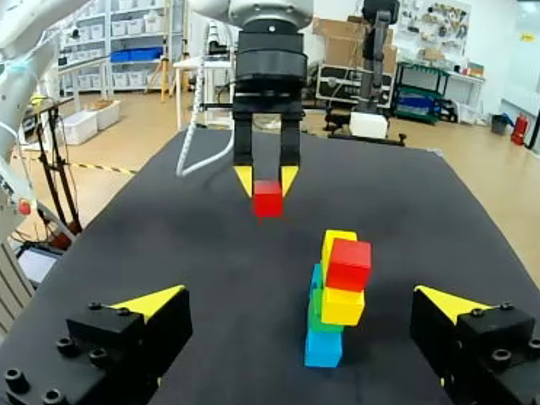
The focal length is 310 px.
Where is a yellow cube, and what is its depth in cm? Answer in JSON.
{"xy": [342, 306], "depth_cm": 22.6}
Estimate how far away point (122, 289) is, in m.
0.291
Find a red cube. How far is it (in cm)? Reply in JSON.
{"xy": [350, 260], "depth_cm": 22.2}
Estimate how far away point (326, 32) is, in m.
3.803
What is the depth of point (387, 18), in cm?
216.7
